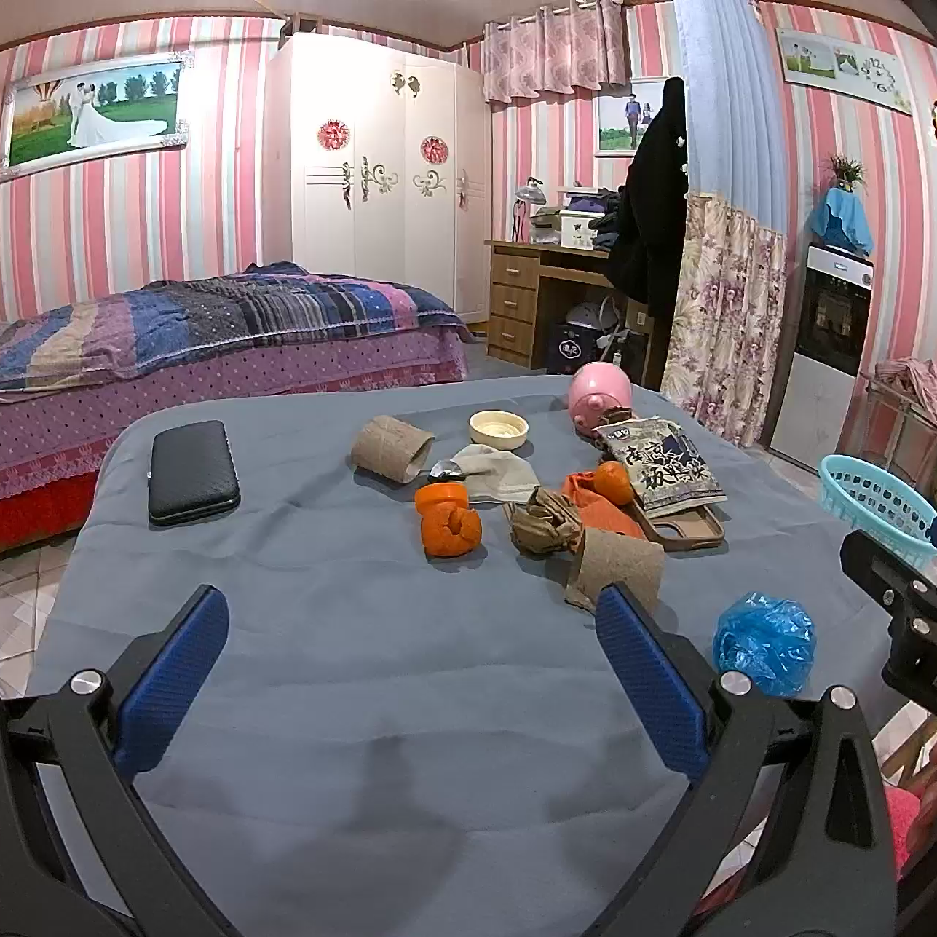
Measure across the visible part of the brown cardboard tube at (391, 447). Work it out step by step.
True size ≈ 5.2 cm
Opposite edges: (380, 475), (402, 422)
Size in pixels = sqrt((402 - 380)^2 + (475 - 422)^2) = 57 px
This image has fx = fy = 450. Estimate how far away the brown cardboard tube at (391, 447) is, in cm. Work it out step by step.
Distance from the camera = focal length * true size / size in pixels = 450 * 5.2 / 57 = 41.1 cm
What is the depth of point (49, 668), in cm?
18.5
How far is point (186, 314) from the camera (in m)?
1.091
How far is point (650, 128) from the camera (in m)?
1.373
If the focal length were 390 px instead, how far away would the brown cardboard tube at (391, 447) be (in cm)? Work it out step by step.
Distance from the camera = focal length * true size / size in pixels = 390 * 5.2 / 57 = 35.6 cm
